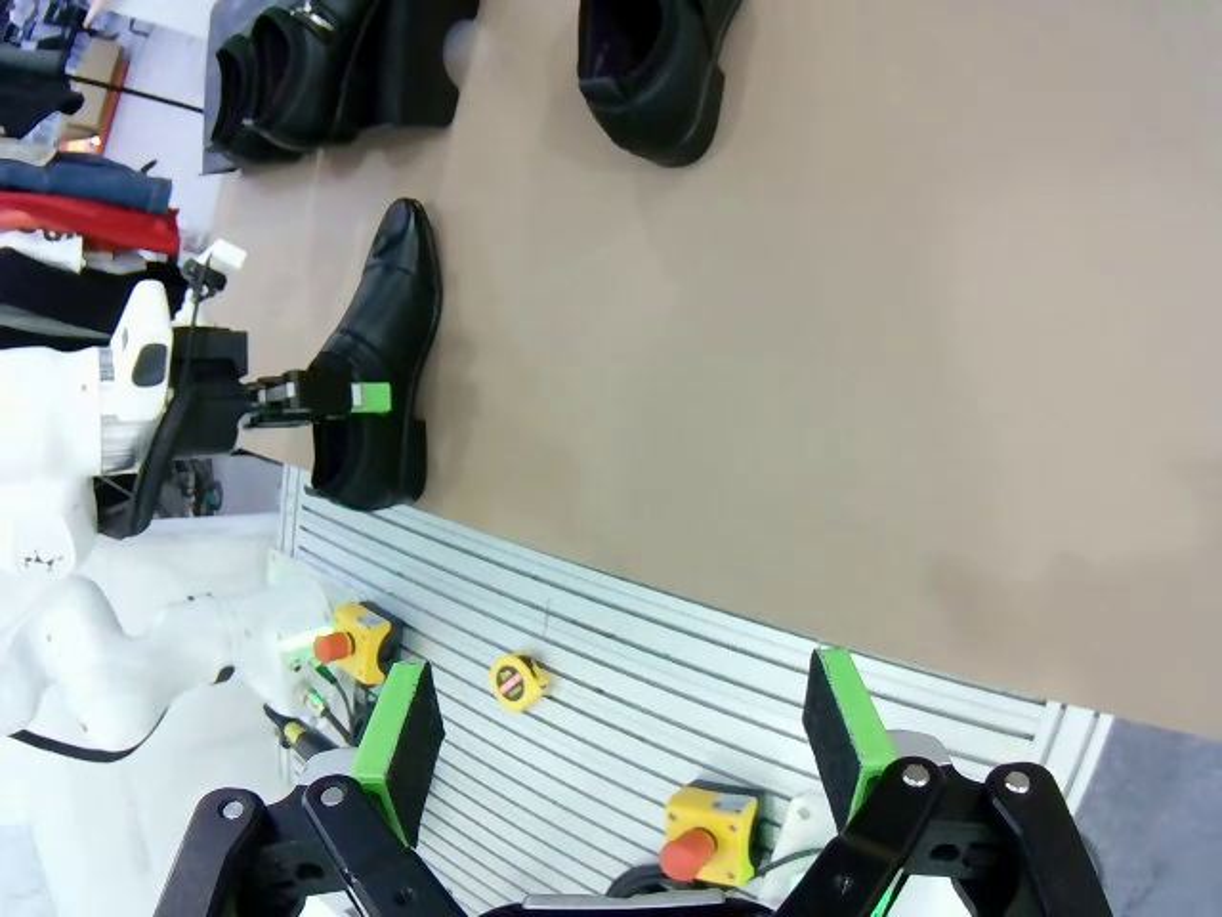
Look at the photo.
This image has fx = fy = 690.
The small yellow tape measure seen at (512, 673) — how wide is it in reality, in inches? ~2.4 in
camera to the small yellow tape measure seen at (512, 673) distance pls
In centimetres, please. ~70.3 cm
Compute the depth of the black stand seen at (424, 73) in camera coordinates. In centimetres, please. ~52.5 cm
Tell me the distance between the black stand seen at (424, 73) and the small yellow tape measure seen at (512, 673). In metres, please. ~0.594 m
